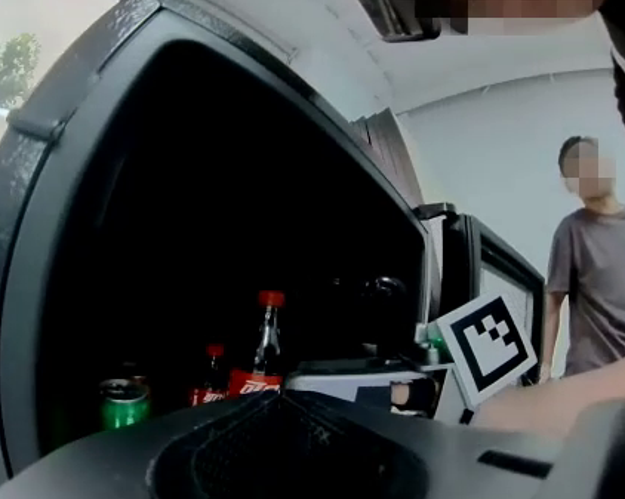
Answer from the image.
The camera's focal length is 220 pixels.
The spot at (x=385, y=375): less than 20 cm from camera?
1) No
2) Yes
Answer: 2
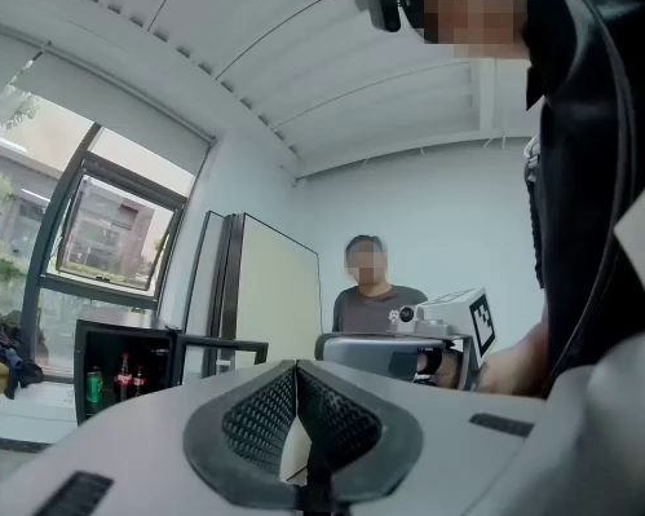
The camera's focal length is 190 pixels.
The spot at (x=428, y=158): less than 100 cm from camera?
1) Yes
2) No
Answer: 2
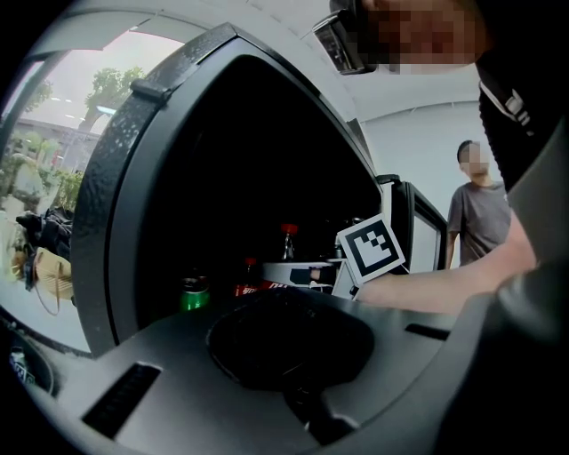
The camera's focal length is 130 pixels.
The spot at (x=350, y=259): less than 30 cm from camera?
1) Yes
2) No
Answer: 1
